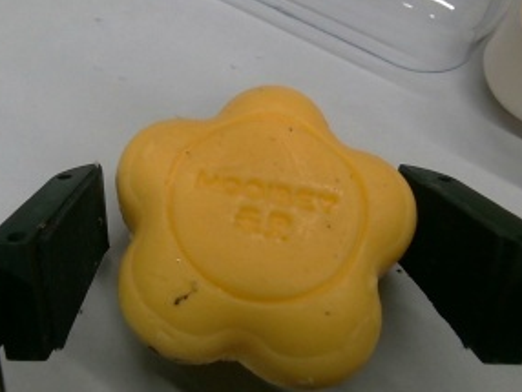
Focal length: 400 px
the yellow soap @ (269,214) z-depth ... 2.9 in
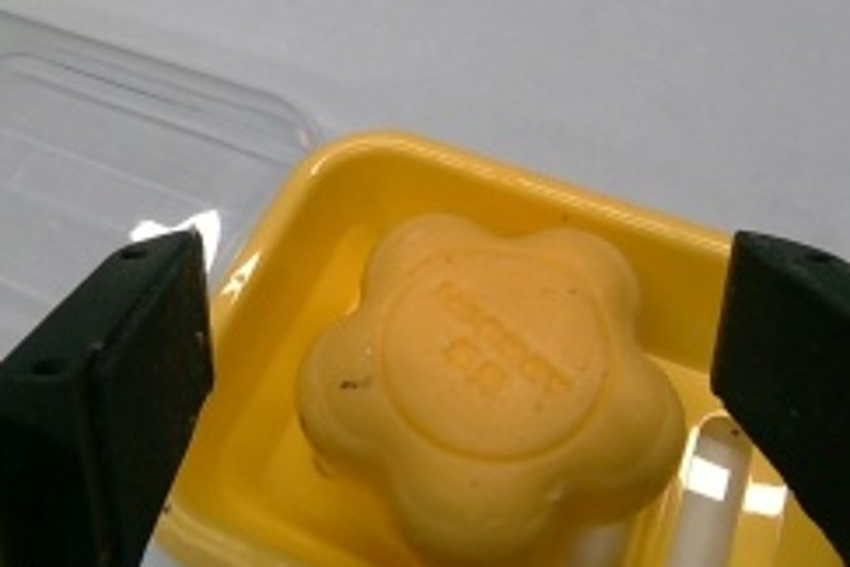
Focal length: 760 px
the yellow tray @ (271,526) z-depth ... 5.2 in
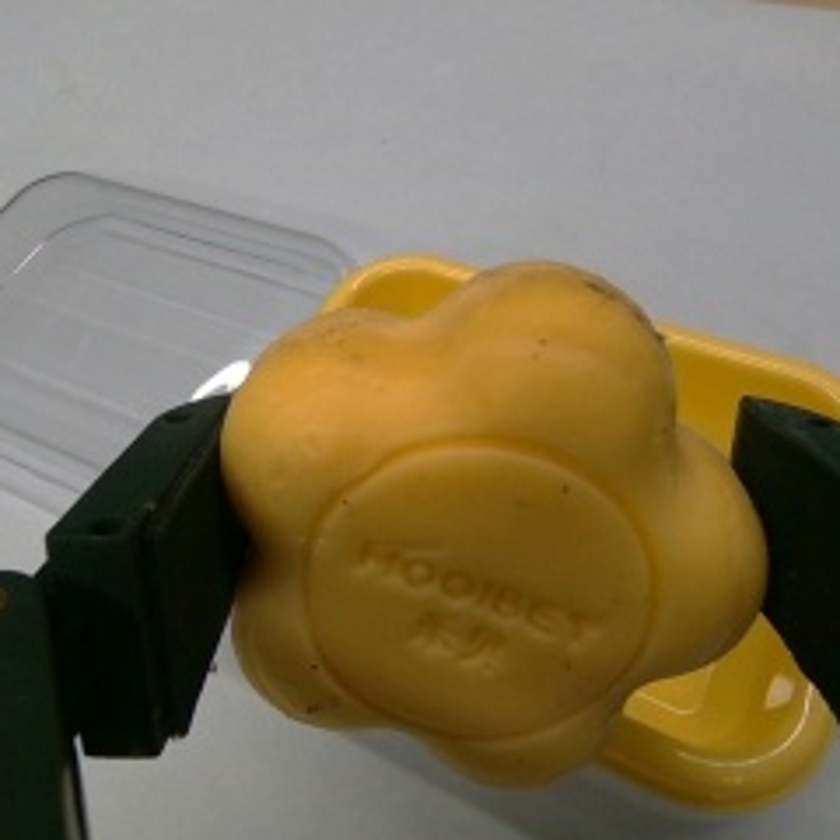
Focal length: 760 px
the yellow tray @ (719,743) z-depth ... 5.2 in
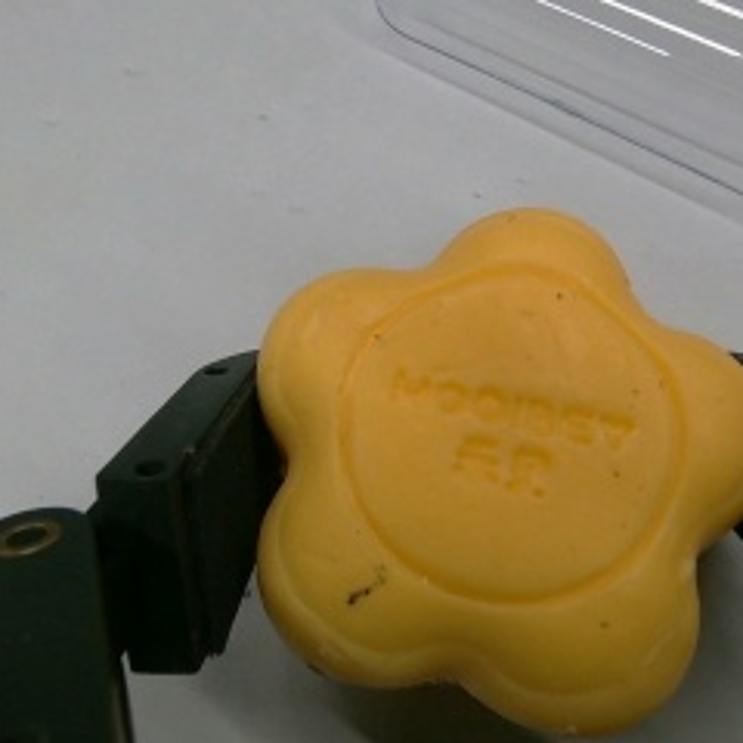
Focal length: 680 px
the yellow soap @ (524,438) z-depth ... 2.6 in
